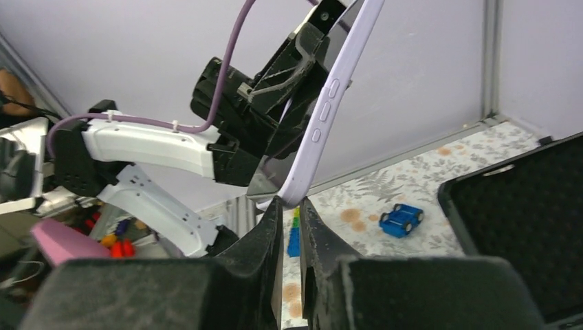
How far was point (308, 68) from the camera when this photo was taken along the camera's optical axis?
0.219 meters

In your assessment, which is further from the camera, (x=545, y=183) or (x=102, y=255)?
(x=102, y=255)

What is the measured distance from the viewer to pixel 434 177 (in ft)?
2.274

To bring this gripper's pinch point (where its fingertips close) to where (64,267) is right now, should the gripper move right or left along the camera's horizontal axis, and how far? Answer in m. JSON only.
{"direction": "left", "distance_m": 0.026}

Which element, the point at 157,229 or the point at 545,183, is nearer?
the point at 545,183

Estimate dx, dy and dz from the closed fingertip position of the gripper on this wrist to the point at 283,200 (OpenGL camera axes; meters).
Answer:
(-0.004, 0.003, 0.005)

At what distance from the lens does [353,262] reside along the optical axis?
0.111ft

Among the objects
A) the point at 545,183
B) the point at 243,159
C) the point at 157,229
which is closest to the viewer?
the point at 243,159

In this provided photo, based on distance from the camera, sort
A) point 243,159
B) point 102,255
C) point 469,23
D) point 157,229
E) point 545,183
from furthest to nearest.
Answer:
1. point 102,255
2. point 469,23
3. point 157,229
4. point 545,183
5. point 243,159

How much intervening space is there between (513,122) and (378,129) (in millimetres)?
338

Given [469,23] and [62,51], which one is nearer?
[62,51]

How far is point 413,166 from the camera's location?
0.748 m

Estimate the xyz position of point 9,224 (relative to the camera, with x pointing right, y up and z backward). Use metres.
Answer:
(-2.309, -0.455, -2.391)

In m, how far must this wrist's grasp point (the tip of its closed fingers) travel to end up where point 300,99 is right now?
0.109

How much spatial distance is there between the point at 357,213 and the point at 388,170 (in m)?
0.158

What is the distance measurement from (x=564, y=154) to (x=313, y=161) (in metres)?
0.461

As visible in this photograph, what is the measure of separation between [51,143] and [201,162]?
0.206 meters

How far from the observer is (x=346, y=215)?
0.690 meters

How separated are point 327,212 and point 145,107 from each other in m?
0.506

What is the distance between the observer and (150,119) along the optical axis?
41.1 cm

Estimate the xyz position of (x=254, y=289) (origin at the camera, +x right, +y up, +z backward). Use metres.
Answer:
(-0.006, -0.019, -0.046)

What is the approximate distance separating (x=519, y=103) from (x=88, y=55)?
3.334 ft

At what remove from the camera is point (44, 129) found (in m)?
0.632

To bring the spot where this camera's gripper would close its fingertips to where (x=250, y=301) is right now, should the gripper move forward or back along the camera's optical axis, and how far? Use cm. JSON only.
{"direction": "back", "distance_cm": 10.4}

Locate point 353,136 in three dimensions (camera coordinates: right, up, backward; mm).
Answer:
(165, 90, -836)

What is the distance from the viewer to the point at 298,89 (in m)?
0.229

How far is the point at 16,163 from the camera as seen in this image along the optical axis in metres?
0.604
